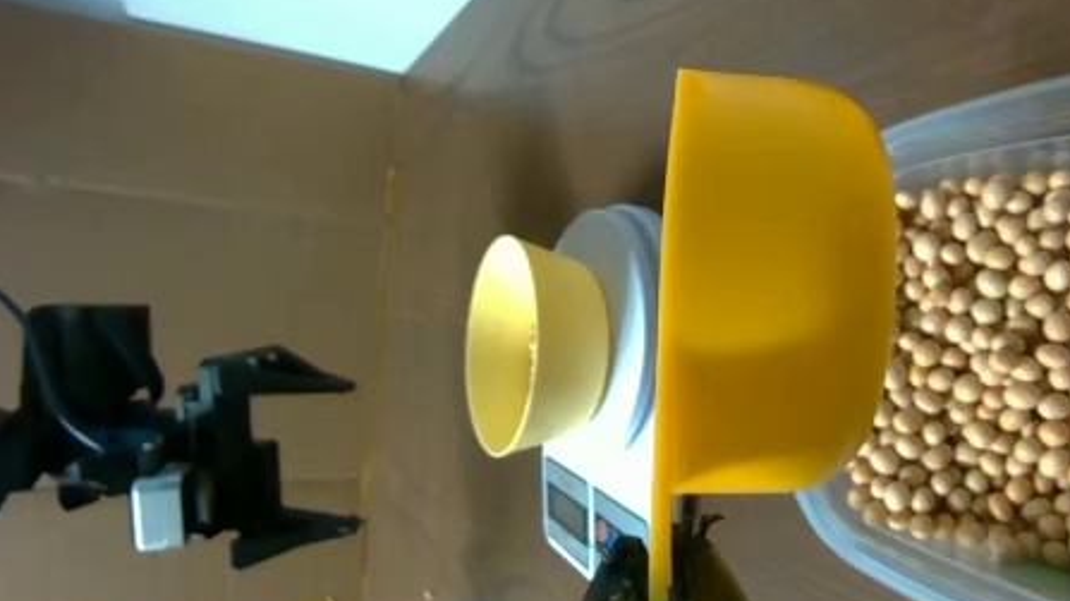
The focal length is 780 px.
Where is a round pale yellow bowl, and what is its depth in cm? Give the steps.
Position in the image: (556, 293)
Edges: (531, 446), (544, 250)
Size in pixels = sqrt((544 - 531)^2 + (446 - 250)^2) = 196 px
Actual size ≈ 10.0 cm
Distance = focal length * actual size / size in pixels = 780 * 10.0 / 196 = 39.8 cm
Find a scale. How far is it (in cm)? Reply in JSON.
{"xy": [599, 458], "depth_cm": 43.7}
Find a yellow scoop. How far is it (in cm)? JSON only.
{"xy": [779, 190], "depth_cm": 9.7}
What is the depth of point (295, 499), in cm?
112.3
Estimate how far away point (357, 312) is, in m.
1.11
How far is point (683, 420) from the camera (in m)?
0.09
